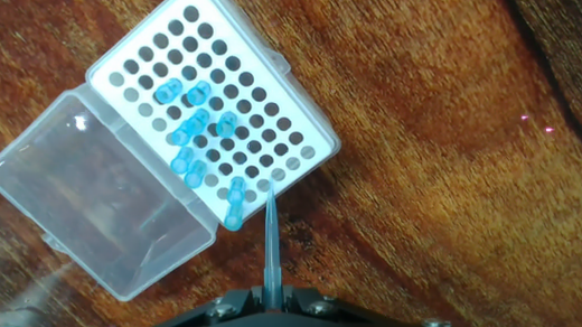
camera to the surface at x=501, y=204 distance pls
About 0.354 m

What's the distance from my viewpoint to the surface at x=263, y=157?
About 0.279 m

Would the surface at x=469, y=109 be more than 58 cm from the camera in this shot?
No

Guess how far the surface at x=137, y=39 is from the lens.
About 0.260 m

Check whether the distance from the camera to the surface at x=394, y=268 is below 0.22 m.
No

